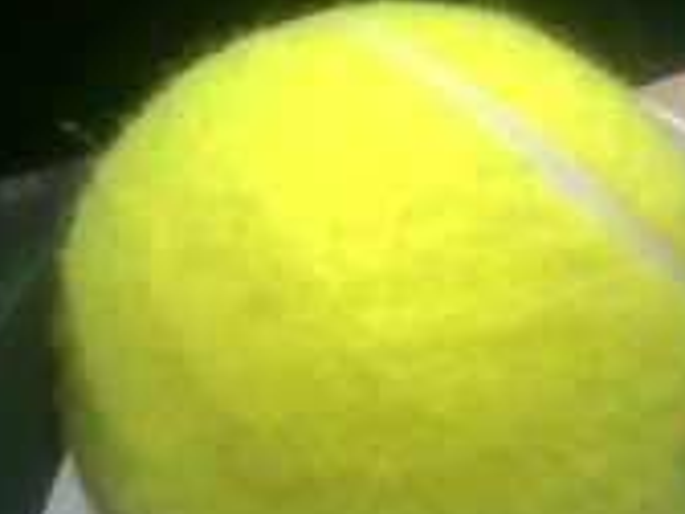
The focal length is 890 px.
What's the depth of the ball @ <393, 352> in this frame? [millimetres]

69 mm.

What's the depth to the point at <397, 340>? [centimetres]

6.9 cm.

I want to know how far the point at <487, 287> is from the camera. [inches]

2.7 in.

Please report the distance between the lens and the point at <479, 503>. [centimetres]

7.2 cm.

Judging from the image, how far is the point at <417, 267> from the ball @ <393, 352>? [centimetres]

0.7 cm.

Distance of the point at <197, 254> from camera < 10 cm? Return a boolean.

True

